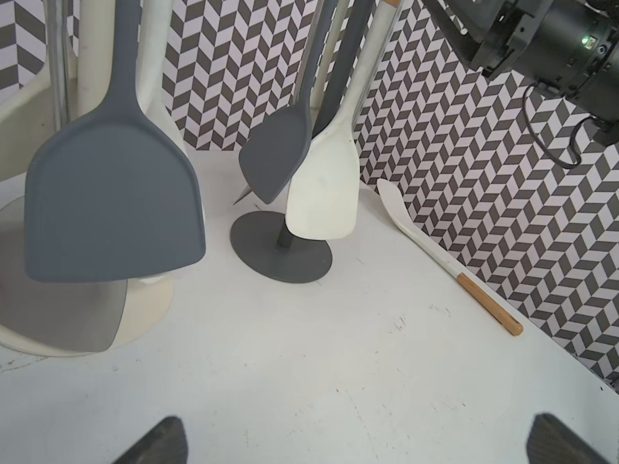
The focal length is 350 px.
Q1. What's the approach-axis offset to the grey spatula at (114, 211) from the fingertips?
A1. Roughly 128 mm.

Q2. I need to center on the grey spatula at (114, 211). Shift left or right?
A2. Left.

